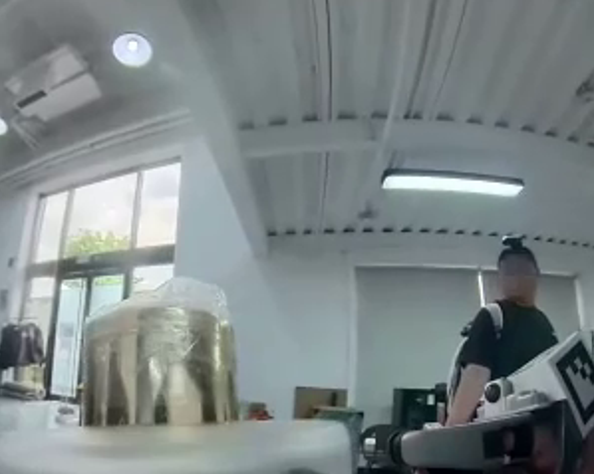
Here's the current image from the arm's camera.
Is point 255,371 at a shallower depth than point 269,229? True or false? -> true
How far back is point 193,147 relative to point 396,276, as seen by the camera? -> 0.75 m
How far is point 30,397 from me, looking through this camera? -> 3.09 m
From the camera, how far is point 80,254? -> 4.43 m
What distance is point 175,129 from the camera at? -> 5.02 m
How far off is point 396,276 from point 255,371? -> 2.17 m
